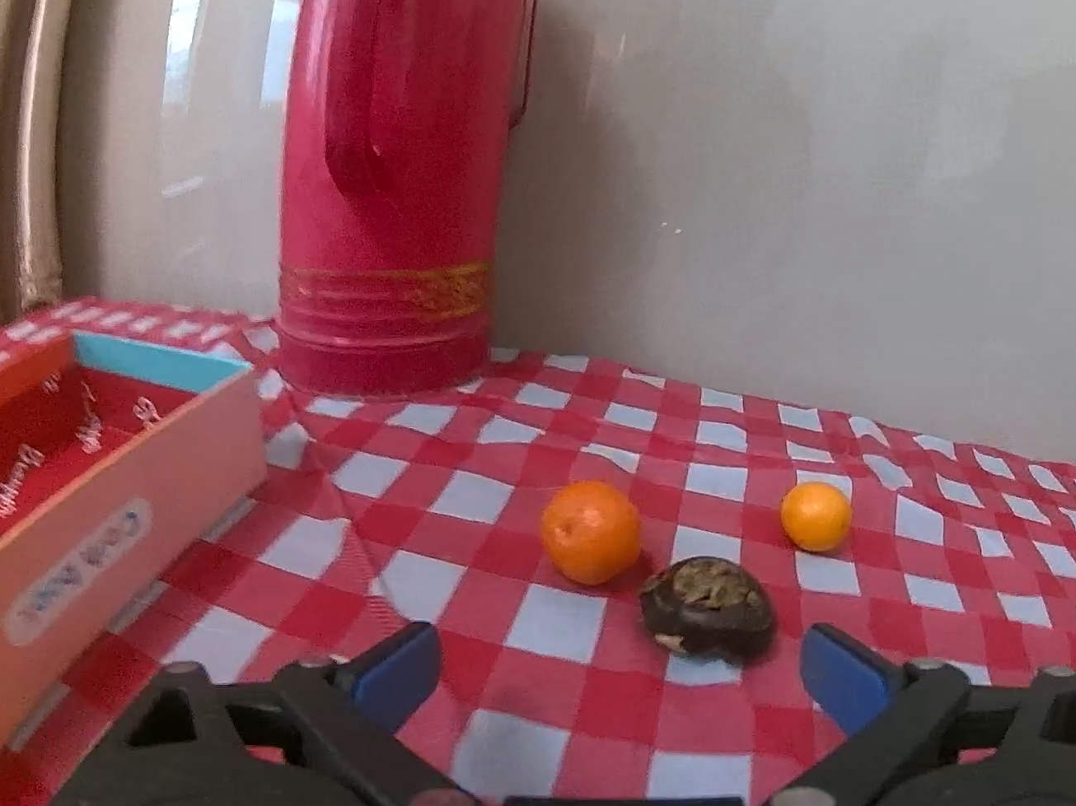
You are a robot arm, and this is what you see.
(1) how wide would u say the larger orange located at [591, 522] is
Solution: Roughly 0.036 meters.
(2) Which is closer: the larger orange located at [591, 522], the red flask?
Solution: The larger orange, it seems.
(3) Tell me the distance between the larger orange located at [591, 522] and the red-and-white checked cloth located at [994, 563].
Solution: Roughly 0.224 meters in a straight line.
